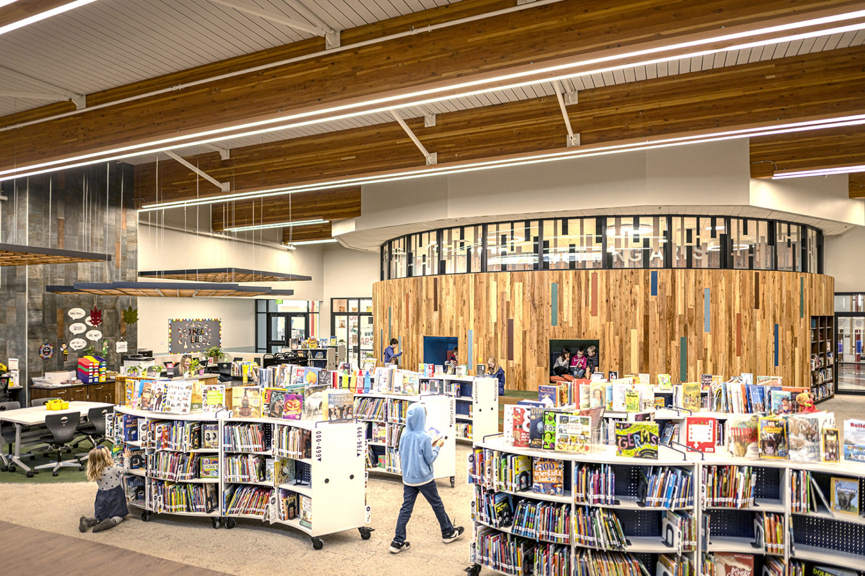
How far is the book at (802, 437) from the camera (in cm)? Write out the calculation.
Edge pixels: (804, 414), (804, 461)
Physical size: about 37.4 cm
Size in pixels = 461 - 414 = 47 px
Focal length: about 590 px
Distance = focal length * physical size / size in pixels = 590 * 37.4 / 47 = 469.5 cm
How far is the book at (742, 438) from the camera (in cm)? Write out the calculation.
Edge pixels: (743, 413), (742, 456)
Physical size: about 35.6 cm
Size in pixels = sqrt((743 - 742)^2 + (456 - 413)^2) = 43 px
Distance = focal length * physical size / size in pixels = 590 * 35.6 / 43 = 488.5 cm
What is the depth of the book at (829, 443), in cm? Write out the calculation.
Edge pixels: (830, 428), (830, 462)
Physical size: about 26.6 cm
Size in pixels = 462 - 428 = 34 px
Distance = focal length * physical size / size in pixels = 590 * 26.6 / 34 = 461.6 cm
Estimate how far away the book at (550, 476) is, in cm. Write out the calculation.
Edge pixels: (548, 458), (548, 494)
Physical size: about 30.6 cm
Size in pixels = 494 - 458 = 36 px
Distance = focal length * physical size / size in pixels = 590 * 30.6 / 36 = 501.5 cm
